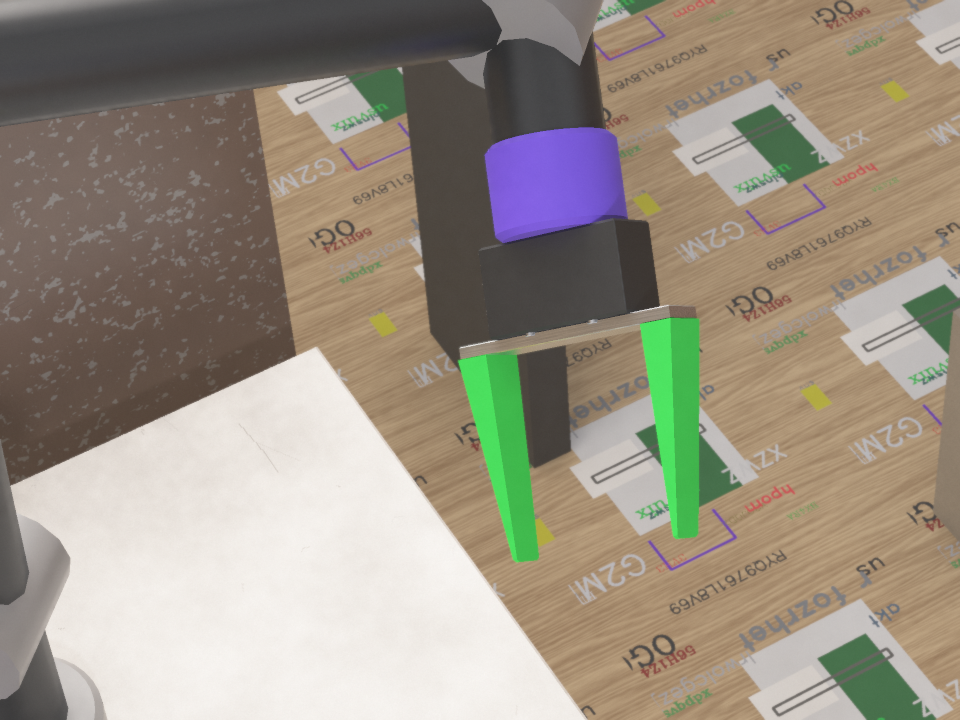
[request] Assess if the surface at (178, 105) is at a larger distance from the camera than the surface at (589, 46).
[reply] yes
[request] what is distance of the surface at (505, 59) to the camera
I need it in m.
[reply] 1.26 m.
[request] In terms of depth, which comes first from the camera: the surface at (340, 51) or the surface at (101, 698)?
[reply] The surface at (340, 51) sits closer.
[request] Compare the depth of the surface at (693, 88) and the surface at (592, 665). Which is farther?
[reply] The surface at (693, 88) sits farther back.
